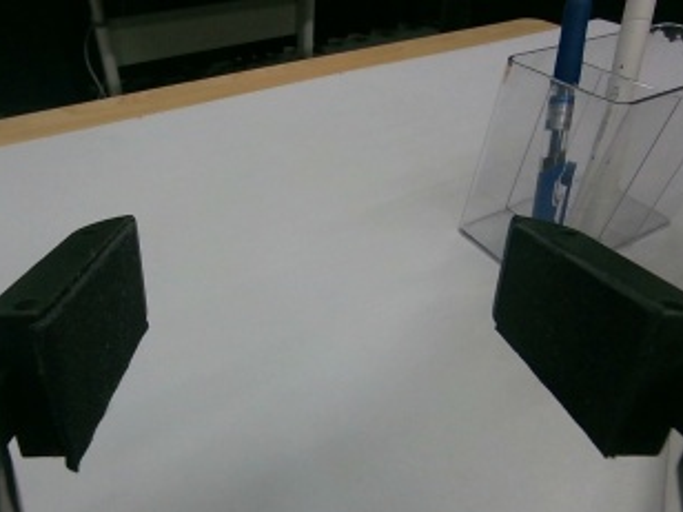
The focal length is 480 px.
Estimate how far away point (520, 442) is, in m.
0.194
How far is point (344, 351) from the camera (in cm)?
22.8
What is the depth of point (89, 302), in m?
0.079
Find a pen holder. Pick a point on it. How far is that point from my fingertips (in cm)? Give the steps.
Where the fingertips would meet: pixel (329, 275), depth: about 11.2 cm
Pen holder: pixel (650, 127), depth: about 20.8 cm
Forward = object depth - fingertip depth = 20.8 - 11.2 = 9.6 cm
Right of the fingertips: about 14.9 cm
Down from the fingertips: about -6.3 cm
Straight-line distance = sqrt(forward^2 + right^2 + down^2) = sqrt(9.6^2 + 14.9^2 + (-6.3)^2) = 18.8 cm
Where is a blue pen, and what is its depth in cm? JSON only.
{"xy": [555, 178], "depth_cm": 22.4}
